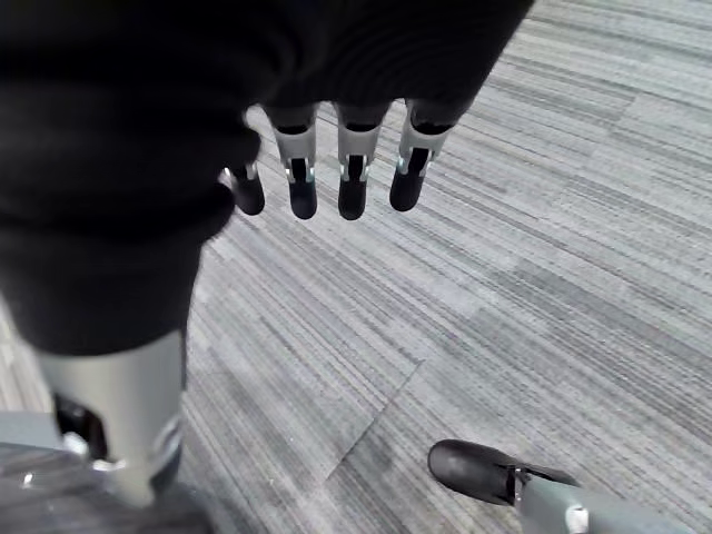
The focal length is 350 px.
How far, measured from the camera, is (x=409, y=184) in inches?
6.24

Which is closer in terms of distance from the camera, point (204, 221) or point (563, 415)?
point (204, 221)

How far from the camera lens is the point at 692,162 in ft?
1.64

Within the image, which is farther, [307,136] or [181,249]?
[307,136]

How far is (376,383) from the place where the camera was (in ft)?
1.80

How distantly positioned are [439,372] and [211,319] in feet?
1.50

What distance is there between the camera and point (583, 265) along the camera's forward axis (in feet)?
1.66

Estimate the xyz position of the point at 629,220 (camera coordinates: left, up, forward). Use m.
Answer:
(-0.406, 0.096, 0.505)

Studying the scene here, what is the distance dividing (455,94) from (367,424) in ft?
1.69

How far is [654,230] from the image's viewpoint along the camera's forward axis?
491 millimetres

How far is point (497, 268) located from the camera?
1.796ft

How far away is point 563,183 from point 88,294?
0.65 meters

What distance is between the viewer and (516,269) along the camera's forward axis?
537 mm

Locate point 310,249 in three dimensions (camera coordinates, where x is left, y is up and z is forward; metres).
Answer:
(0.072, 0.073, 0.679)

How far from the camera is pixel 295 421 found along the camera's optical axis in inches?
22.37

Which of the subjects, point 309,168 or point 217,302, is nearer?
point 309,168

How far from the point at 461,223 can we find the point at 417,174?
0.47 m

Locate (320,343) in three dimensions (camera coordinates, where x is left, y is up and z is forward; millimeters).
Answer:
(47, -97, 602)

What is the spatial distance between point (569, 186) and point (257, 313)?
0.58 meters

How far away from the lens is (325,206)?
70.2 centimetres

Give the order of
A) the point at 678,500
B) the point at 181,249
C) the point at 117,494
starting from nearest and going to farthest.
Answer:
1. the point at 181,249
2. the point at 117,494
3. the point at 678,500

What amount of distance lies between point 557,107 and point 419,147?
2.063 feet

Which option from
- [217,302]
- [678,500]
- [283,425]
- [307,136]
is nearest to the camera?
[307,136]
